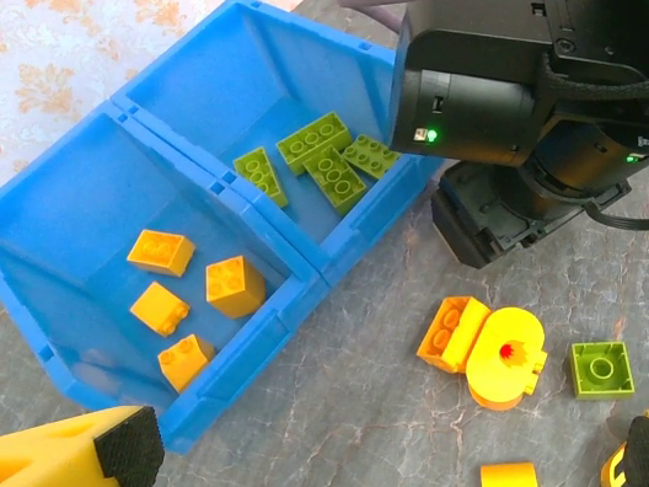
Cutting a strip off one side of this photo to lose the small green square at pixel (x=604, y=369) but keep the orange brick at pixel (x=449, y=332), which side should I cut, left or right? Right
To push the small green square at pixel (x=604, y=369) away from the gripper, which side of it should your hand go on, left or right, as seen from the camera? Left
